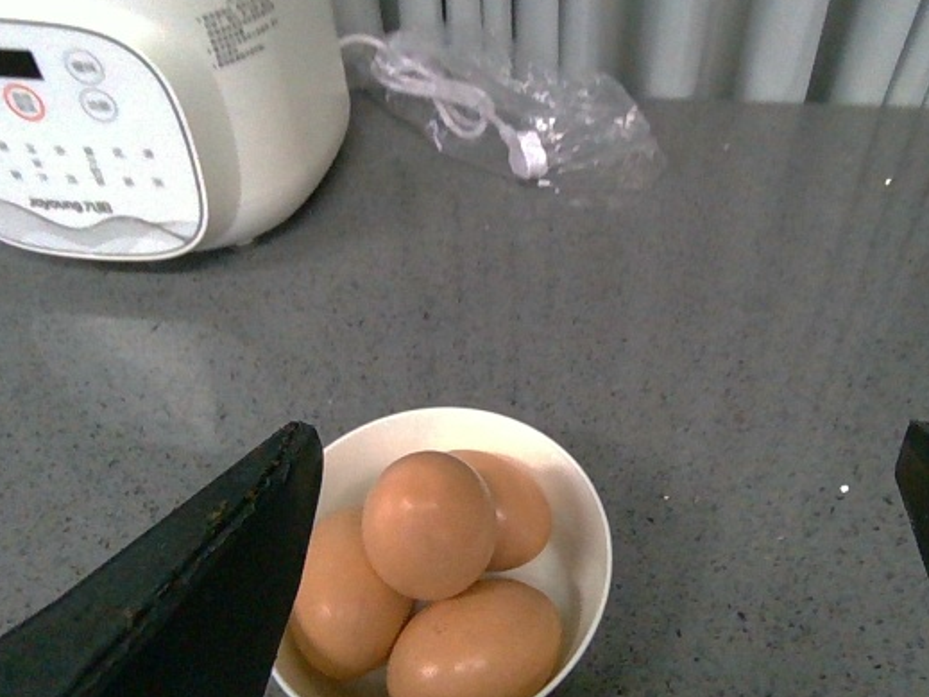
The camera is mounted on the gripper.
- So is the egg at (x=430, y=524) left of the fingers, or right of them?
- Easy: left.
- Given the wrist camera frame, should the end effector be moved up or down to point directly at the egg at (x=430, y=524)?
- Down, toward the egg at (x=430, y=524).
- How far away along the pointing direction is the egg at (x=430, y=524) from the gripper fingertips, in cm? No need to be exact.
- 7 centimetres from the fingertips.
